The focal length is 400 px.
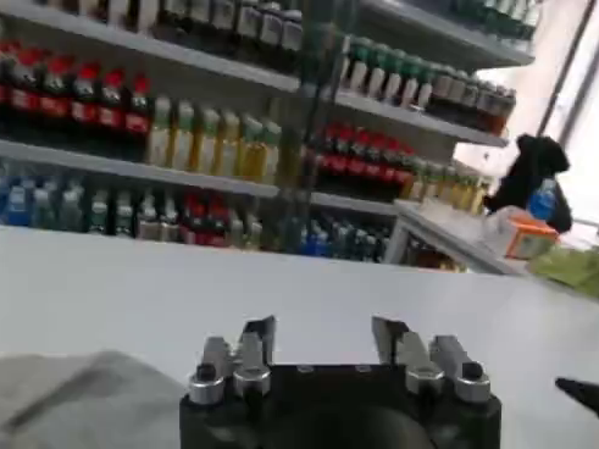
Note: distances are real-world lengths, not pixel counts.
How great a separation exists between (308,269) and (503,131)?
1477mm

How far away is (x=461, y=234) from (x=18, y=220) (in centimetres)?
126.6

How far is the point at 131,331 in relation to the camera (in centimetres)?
37.1

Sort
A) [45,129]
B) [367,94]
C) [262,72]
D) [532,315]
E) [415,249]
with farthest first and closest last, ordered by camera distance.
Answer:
[415,249]
[367,94]
[262,72]
[45,129]
[532,315]

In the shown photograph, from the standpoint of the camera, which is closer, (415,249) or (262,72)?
(262,72)

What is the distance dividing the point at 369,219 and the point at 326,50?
79.2 centimetres

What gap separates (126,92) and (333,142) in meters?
0.69

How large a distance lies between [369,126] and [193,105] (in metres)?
0.80

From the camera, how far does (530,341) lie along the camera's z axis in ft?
1.87

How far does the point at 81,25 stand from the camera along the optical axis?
1061 millimetres

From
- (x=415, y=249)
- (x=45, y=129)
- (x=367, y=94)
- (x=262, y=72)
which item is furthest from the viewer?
(x=415, y=249)

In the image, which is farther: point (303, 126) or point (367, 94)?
point (367, 94)

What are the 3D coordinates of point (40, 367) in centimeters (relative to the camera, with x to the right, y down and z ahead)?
(-19.4, 10.8, 30.0)

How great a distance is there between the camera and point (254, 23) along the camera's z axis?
123.9 centimetres

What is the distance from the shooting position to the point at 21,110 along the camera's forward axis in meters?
1.09

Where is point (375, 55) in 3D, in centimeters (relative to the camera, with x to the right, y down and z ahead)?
(26.4, -58.8, 140.4)

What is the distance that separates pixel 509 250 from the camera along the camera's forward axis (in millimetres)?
1023

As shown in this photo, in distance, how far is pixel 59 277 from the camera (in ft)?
1.39

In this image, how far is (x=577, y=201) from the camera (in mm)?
2489

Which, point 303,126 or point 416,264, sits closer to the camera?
point 303,126

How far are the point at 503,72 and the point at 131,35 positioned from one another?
1.92 m

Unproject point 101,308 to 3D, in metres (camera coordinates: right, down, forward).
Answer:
(-0.193, 0.082, 0.392)

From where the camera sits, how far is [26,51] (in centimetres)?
113.5
